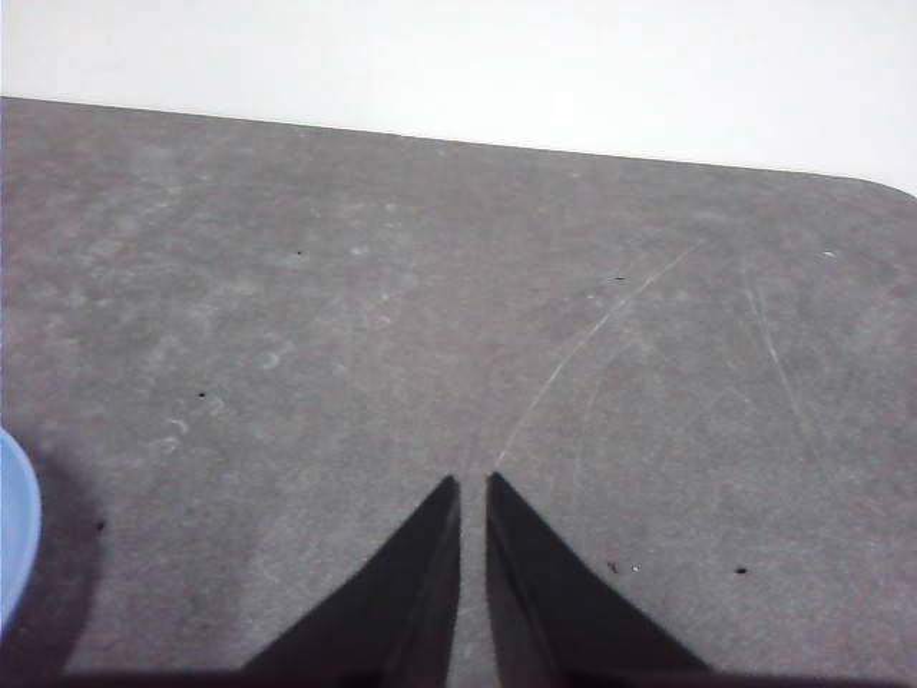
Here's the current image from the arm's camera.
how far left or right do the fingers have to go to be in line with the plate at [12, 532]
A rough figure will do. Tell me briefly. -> 16 centimetres left or so.
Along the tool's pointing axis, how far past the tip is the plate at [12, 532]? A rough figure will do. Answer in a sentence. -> The plate at [12, 532] is 8 centimetres ahead.
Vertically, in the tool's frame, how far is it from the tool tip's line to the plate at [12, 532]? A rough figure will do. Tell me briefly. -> 7 centimetres down in the tool frame.
